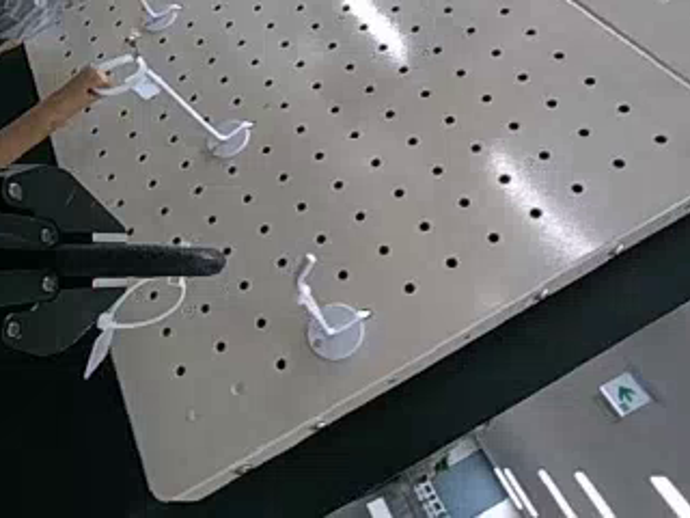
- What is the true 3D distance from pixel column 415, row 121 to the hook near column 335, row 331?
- 6.2 inches
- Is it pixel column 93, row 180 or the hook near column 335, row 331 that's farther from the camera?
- Pixel column 93, row 180
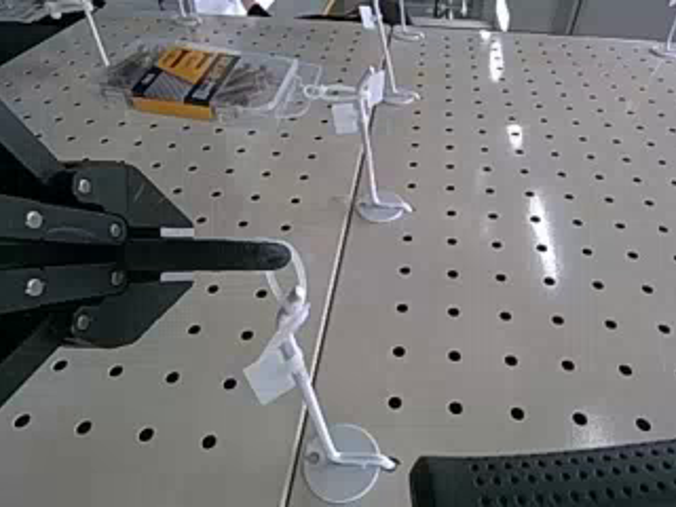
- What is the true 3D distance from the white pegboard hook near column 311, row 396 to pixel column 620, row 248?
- 9.1 inches
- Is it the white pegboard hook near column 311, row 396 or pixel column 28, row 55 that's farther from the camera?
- Pixel column 28, row 55
